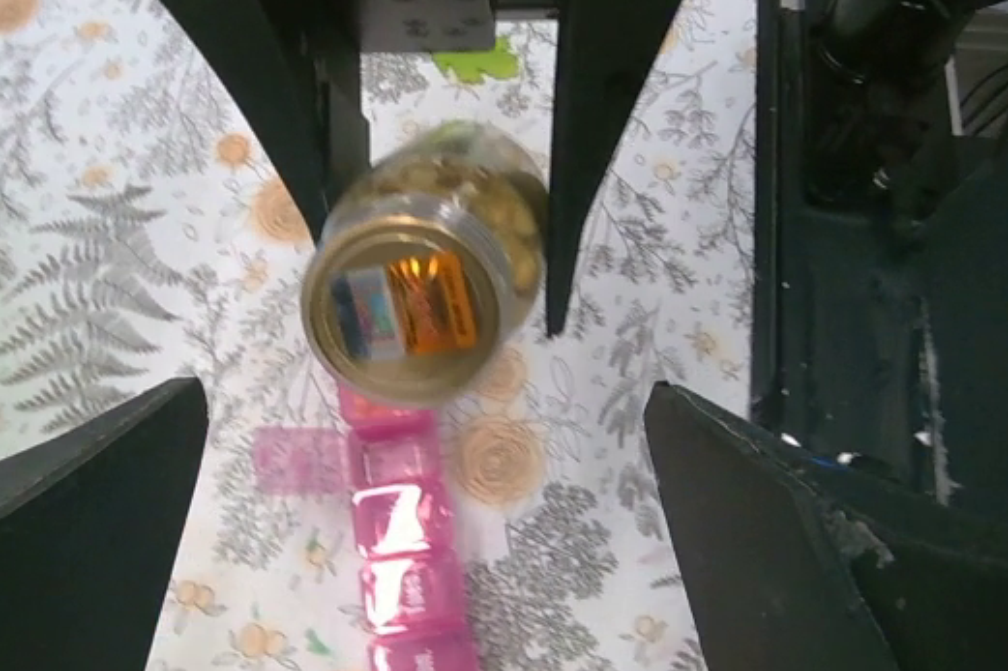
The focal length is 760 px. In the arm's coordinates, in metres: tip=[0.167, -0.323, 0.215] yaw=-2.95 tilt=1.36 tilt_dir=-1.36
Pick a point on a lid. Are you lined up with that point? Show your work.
Lid: at (399, 300)
Where the gripper would land, going straight down: (426, 400)
Error right in the image ~ -0.004 m
Error up in the image ~ 0.013 m
Image right, in the arm's axes = (cos(yaw), sin(yaw)) = (cos(-2.95), sin(-2.95)) = (-0.982, -0.190)
Image up, in the arm's axes = (-sin(yaw), cos(yaw)) = (0.190, -0.982)
Move = error right * image right + error up * image up = -0.004 * (-0.982, -0.190) + 0.013 * (0.190, -0.982) = (0.006, -0.012) m
Target = tip + move = (0.167, -0.323) + (0.006, -0.012) = (0.173, -0.335) m
Length of the move = sqrt(0.006**2 + (-0.012)**2) = 0.013 m
Lined up (within 0.02 m)? 0.013 < 0.02, so yes
